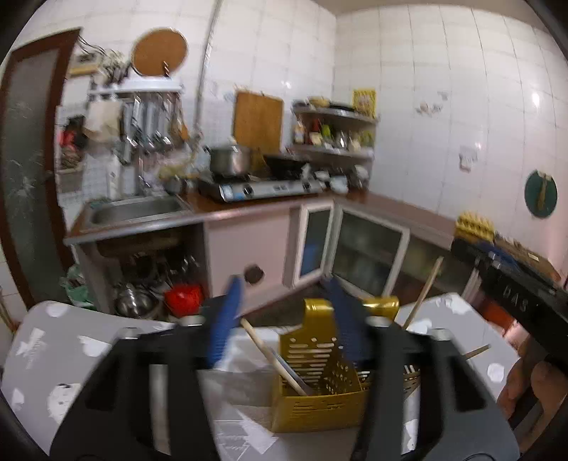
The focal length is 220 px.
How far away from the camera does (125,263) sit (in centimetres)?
114.3

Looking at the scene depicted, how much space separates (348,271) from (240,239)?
0.852 meters

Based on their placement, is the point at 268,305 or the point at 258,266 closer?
the point at 258,266

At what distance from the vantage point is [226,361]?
0.273 m

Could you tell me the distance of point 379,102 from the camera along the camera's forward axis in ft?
5.200

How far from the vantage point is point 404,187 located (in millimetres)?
1601

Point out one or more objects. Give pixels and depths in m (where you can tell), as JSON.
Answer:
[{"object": "gold slotted utensil holder", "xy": [319, 376], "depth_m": 0.239}, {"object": "wooden stick", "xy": [273, 358]}, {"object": "grey patterned cloth", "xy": [53, 354]}]

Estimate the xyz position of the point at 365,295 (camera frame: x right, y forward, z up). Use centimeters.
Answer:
(57.2, 141.6, -48.6)

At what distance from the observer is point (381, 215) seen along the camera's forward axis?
4.038 feet

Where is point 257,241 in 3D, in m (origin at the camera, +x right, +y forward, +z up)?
(-0.145, 1.203, -0.084)

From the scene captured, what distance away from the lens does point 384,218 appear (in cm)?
121.9

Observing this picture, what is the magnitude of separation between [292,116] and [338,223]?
99.5 centimetres

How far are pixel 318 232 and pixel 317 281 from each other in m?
0.462

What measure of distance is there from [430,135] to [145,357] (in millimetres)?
1908

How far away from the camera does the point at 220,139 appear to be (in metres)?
1.379

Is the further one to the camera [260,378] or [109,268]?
[109,268]

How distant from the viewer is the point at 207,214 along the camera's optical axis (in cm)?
88.9

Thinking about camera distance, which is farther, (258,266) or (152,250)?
(258,266)
